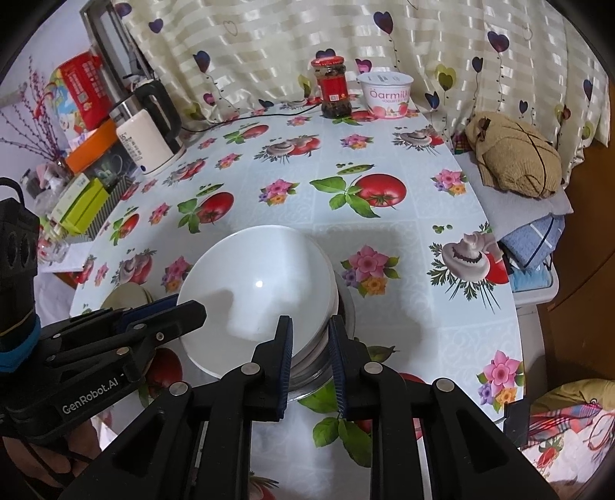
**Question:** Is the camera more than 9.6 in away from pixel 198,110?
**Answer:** Yep

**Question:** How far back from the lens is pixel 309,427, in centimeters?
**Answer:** 16.2 cm

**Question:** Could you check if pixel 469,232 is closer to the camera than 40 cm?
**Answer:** Yep

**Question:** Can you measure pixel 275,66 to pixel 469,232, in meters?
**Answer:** 0.562 m

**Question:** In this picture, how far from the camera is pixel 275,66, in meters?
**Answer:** 0.433 m

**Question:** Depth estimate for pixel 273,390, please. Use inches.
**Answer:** 2.8 in

